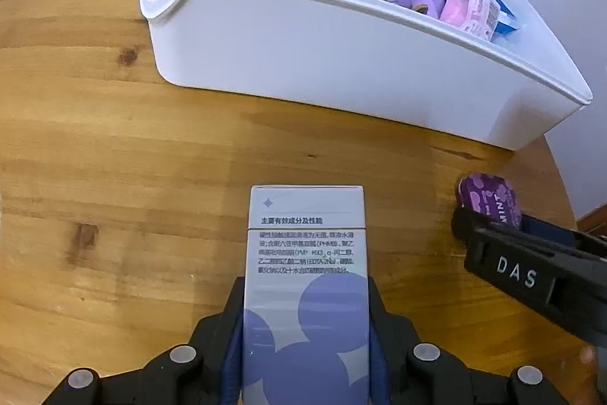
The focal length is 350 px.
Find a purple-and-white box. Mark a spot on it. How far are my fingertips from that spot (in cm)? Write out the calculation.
Where the fingertips would meet: at (300, 290), depth ≈ 13.1 cm
Purple-and-white box: at (305, 373), depth ≈ 9.0 cm
Forward = object depth − fingertip depth = 9.0 − 13.1 = -4.1 cm
Right of the fingertips ≈ 0.2 cm
Down from the fingertips ≈ 1.5 cm
Distance = √(forward² + right² + down²) = √((-4.1)² + 0.2² + 1.5²) = 4.4 cm
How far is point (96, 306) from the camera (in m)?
0.14
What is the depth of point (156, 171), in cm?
17.6
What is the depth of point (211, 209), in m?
0.18
